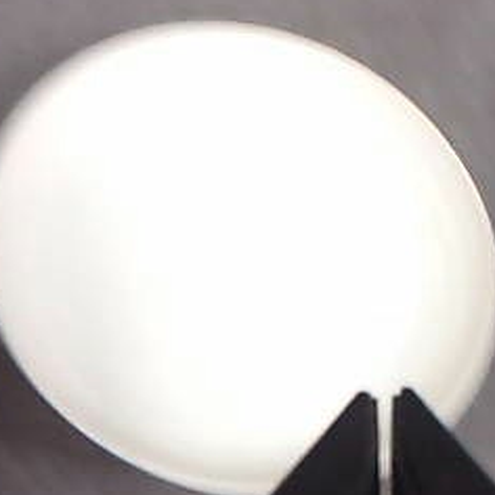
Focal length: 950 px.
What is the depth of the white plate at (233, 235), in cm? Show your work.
Actual size ≈ 20.0 cm
Edges: (5, 338), (458, 161)
Apparent size = √((458 − 5)² + (338 − 161)²) = 486 px
Distance = focal length × actual size / apparent size = 950 × 20.0 / 486 = 39.1 cm
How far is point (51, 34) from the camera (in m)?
0.408
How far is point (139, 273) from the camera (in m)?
0.368
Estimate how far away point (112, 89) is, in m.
0.387
